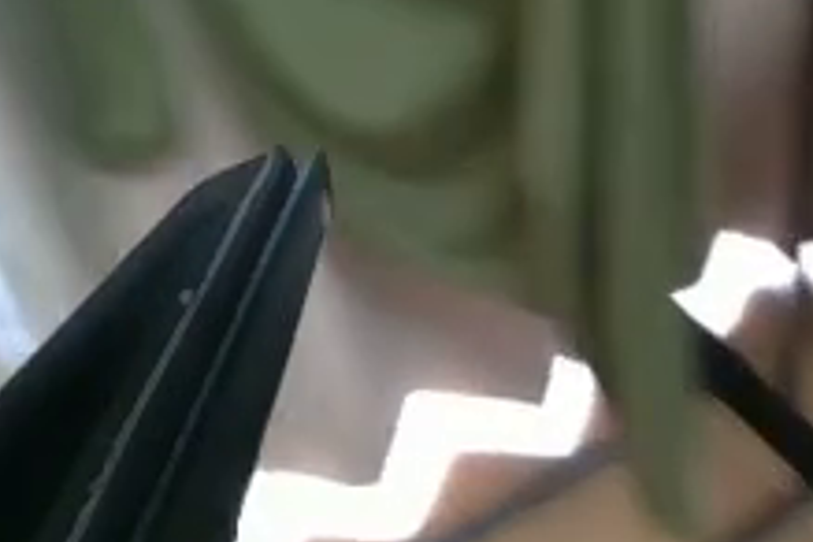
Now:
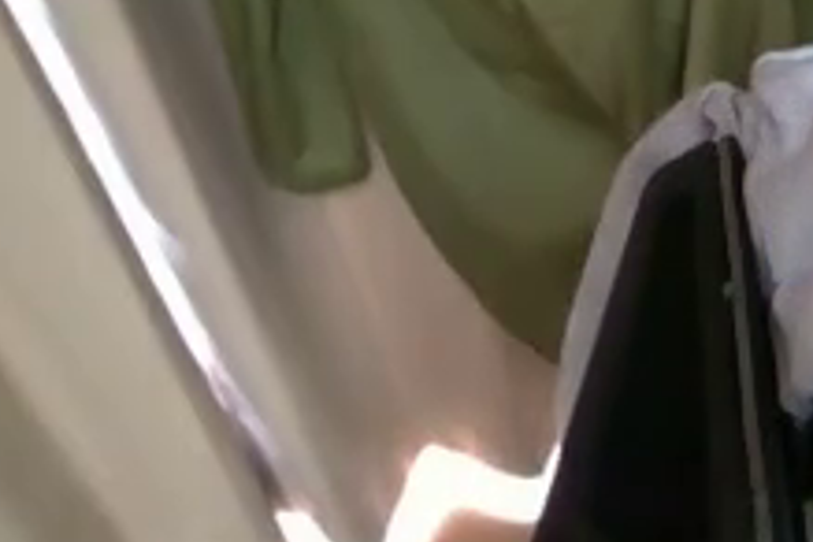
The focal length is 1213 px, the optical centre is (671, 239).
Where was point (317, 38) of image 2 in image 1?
out of view
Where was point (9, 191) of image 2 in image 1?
out of view
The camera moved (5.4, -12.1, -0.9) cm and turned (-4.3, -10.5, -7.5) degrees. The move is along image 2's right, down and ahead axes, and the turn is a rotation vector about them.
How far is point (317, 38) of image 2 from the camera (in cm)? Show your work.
In image 1: out of view, so can't triangulate
Estimated depth ≈ 78.4 cm
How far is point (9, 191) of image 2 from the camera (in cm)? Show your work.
In image 1: out of view, so can't triangulate
Estimated depth ≈ 75.6 cm
